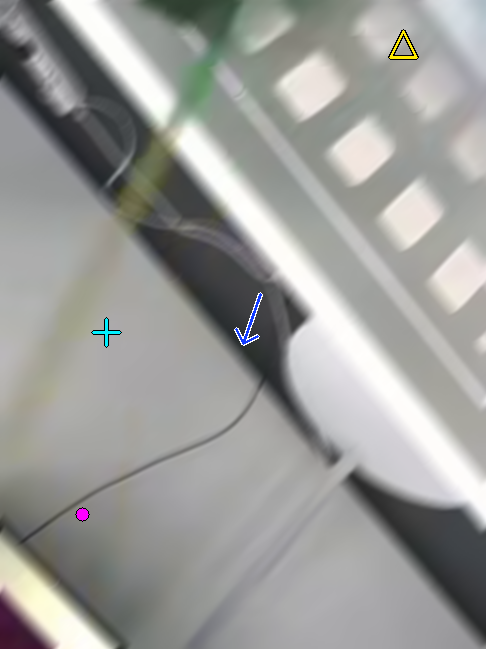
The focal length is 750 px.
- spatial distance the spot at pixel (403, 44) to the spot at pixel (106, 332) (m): 1.61
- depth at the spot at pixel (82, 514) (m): 1.62
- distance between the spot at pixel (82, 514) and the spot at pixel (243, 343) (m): 0.63
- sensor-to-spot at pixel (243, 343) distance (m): 1.99
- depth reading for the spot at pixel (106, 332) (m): 1.81
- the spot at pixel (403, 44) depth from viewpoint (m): 0.26
